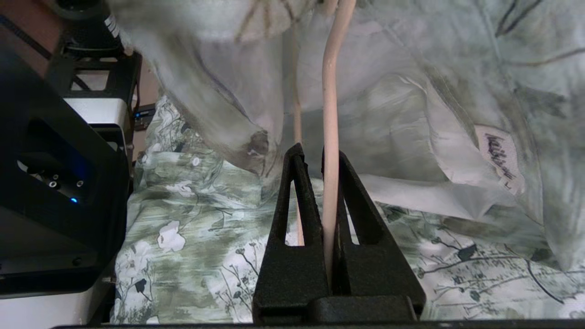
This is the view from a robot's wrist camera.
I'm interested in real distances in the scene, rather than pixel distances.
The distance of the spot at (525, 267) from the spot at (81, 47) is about 72.4 centimeters.
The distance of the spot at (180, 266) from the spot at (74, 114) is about 22.4 centimeters.
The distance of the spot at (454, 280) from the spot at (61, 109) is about 44.1 centimeters.
